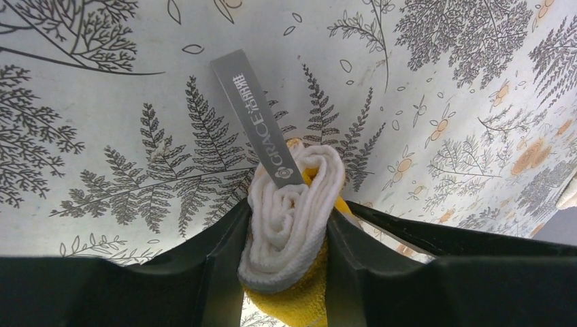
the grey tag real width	1.2 cm
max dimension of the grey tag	5.7 cm
